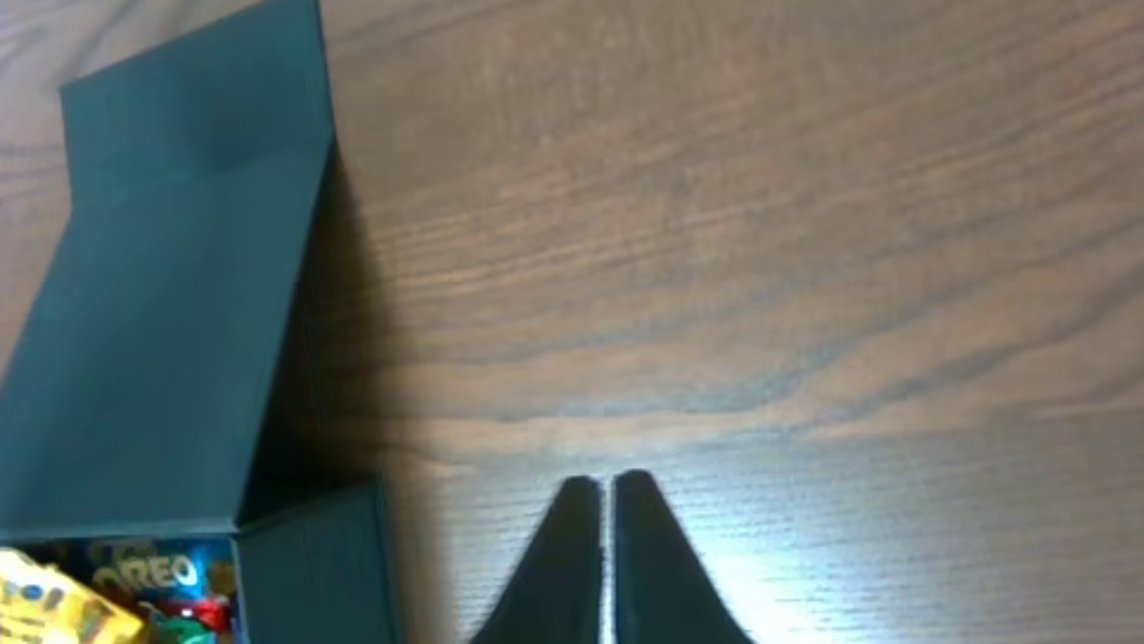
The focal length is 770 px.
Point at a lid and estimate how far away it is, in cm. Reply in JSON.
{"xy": [112, 453], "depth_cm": 33.3}
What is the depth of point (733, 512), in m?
0.291
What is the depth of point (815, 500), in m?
0.279
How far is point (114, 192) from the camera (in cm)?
43.4
